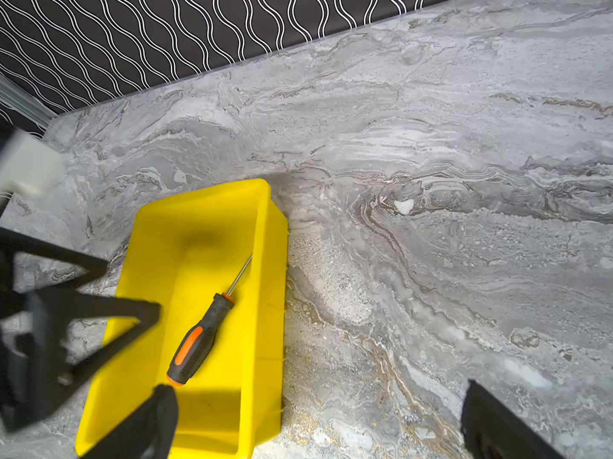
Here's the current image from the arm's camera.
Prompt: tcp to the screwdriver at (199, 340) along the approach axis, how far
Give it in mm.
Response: 172 millimetres.

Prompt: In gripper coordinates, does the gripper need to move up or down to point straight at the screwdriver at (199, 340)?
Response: Down.

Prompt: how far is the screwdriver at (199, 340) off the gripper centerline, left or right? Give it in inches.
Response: Left by 5 inches.

